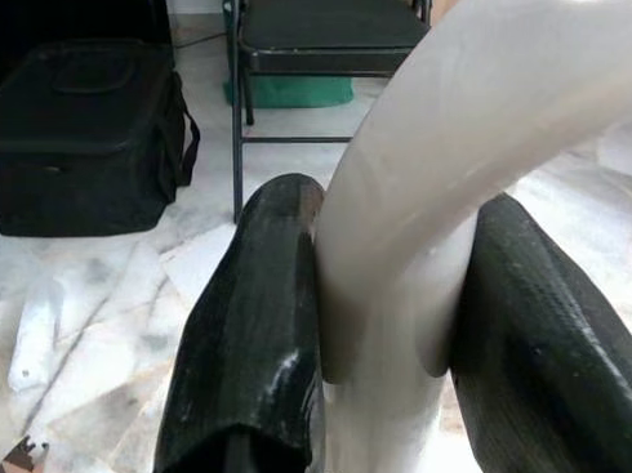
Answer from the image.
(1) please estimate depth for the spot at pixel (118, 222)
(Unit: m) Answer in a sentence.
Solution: The spot at pixel (118, 222) sits 1.029 meters from the camera.
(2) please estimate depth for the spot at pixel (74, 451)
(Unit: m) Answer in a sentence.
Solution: In this image, the depth of the spot at pixel (74, 451) is roughly 0.767 meters.
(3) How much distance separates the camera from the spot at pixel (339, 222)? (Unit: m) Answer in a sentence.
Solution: From the lens, the spot at pixel (339, 222) is about 0.065 meters away.
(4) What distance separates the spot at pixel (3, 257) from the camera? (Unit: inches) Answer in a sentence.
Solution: From the lens, the spot at pixel (3, 257) is about 39.3 inches away.
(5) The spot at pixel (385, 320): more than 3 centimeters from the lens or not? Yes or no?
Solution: Yes.
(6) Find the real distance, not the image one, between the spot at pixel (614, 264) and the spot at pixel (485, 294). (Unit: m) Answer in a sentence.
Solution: The vector from the spot at pixel (614, 264) to the spot at pixel (485, 294) has a length of 1.157 meters.
